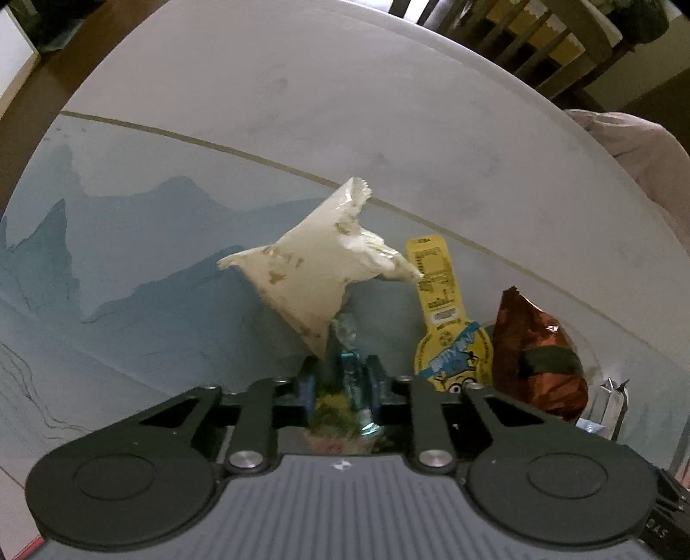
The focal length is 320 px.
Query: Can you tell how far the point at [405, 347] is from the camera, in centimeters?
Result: About 18 cm.
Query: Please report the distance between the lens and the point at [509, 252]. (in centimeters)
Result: It's about 20 cm away.
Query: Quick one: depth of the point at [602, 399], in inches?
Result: I'd say 8 in.
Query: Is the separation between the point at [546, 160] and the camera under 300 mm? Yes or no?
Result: yes
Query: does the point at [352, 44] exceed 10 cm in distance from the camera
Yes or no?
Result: yes
